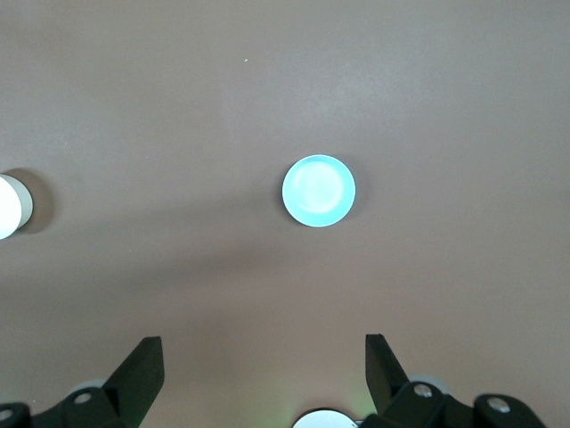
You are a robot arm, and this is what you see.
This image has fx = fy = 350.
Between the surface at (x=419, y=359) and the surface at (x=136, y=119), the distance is 27.3 inches.
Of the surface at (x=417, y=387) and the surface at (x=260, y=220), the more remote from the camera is the surface at (x=260, y=220).
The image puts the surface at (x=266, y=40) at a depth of 21.9 inches.
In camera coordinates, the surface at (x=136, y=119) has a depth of 23.1 inches.
